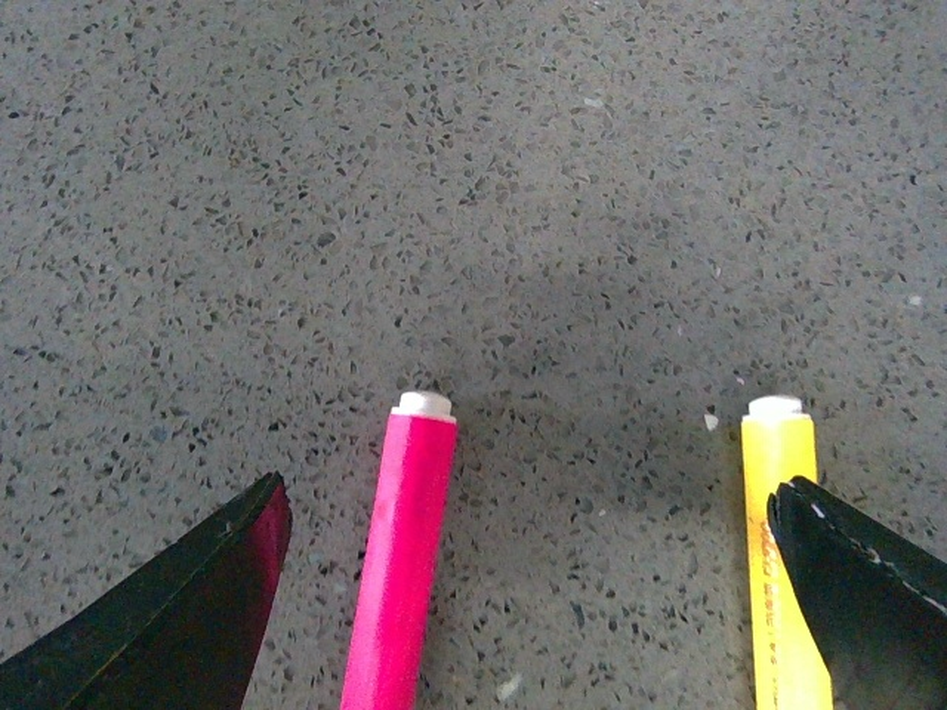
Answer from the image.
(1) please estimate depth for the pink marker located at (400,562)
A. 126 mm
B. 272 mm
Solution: A
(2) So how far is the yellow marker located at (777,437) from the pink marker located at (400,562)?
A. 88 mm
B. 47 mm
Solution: A
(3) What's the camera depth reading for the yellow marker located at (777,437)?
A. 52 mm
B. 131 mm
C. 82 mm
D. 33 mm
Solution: B
